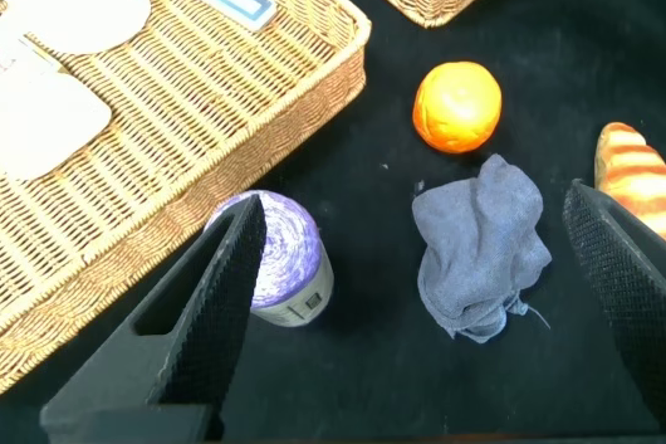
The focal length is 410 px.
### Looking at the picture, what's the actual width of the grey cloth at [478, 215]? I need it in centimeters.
Just about 9.5 cm.

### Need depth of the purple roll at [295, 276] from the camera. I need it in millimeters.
Around 207 mm.

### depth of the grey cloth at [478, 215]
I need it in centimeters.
I'd estimate 28.8 cm.

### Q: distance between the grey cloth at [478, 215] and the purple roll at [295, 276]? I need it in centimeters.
I get 14.2 cm.

